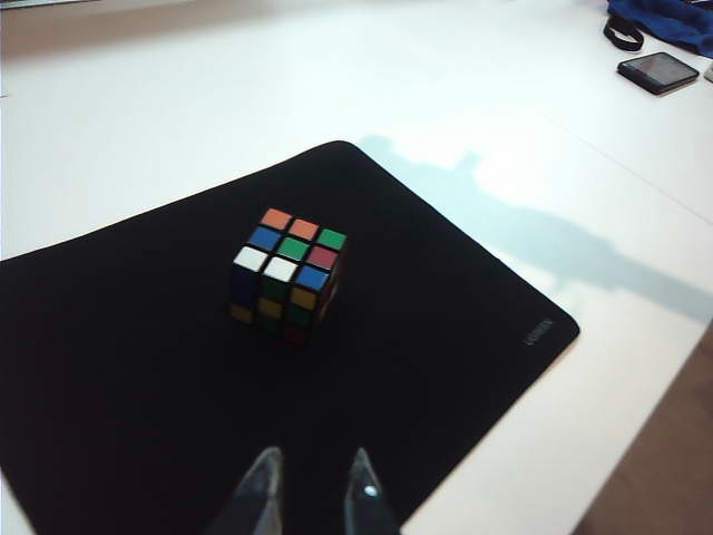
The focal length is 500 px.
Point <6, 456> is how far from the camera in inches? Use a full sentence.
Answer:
The range from the camera to point <6, 456> is 10.2 in.
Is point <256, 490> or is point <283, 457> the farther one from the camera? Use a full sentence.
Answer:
Ranking point <256, 490> and point <283, 457> by depth, the farther comes out as point <283, 457>.
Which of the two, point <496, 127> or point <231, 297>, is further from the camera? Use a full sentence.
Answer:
Between point <231, 297> and point <496, 127>, the one that lies farther from the camera is point <496, 127>.
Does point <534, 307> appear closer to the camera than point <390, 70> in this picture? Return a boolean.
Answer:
true
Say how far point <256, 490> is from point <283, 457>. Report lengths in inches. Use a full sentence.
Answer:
The straight-line distance between point <256, 490> and point <283, 457> is 8.7 in.
